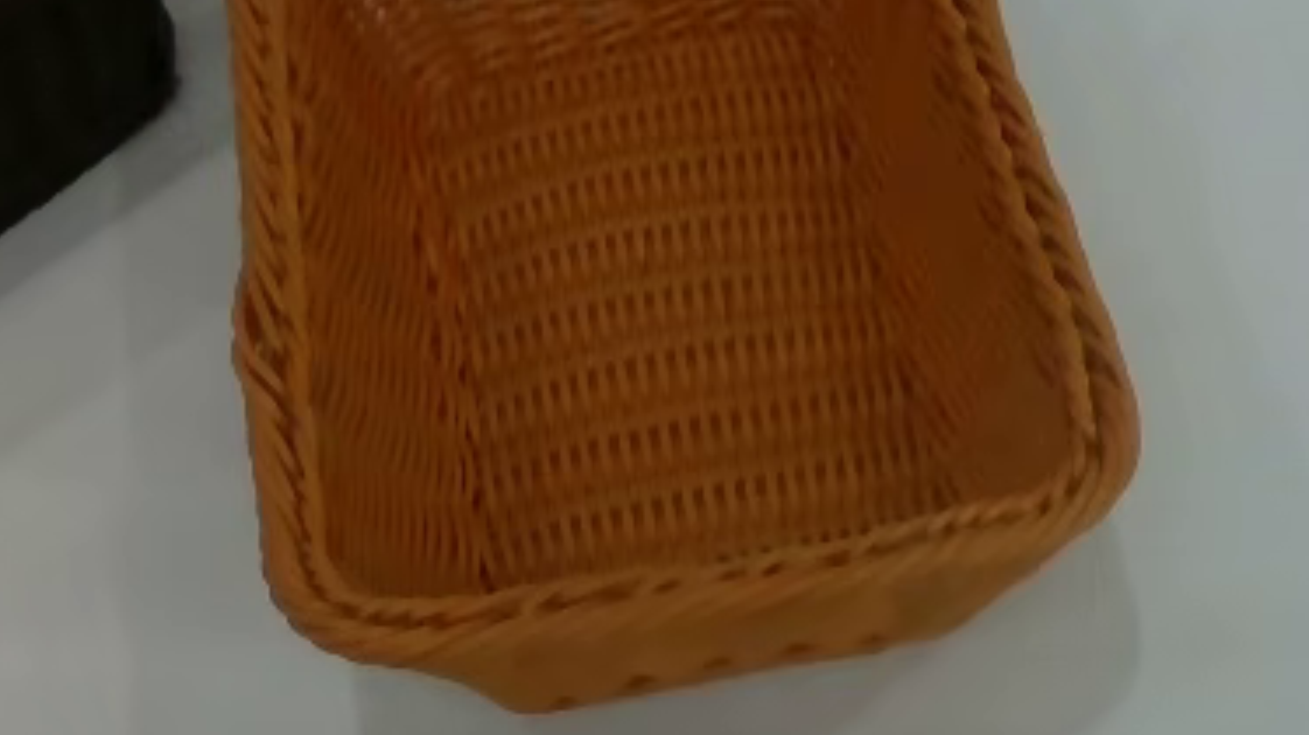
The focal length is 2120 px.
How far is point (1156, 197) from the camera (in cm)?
62.3
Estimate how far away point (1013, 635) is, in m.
0.548
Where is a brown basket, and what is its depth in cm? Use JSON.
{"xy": [659, 215], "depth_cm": 62.8}
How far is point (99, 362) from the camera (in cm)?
61.2
